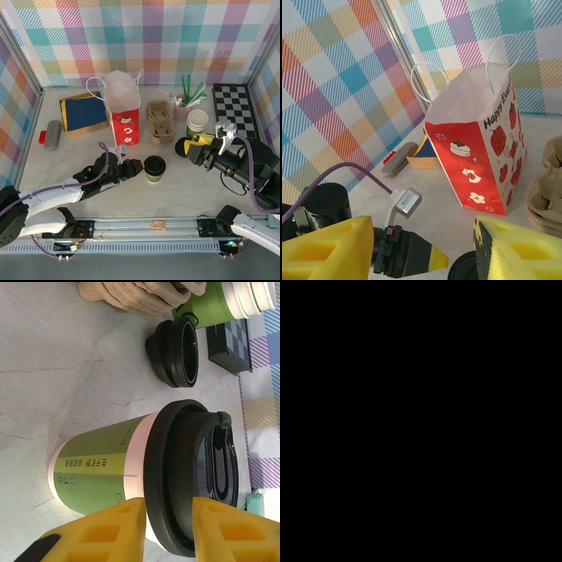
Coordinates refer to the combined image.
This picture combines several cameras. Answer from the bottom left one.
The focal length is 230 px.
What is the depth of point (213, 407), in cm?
46.7
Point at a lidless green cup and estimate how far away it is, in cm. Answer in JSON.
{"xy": [228, 303], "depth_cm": 29.3}
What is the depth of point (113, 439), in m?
0.14
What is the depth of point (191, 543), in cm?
10.6
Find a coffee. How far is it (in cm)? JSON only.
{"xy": [106, 471], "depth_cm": 12.6}
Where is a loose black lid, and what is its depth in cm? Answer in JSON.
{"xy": [177, 351], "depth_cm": 26.8}
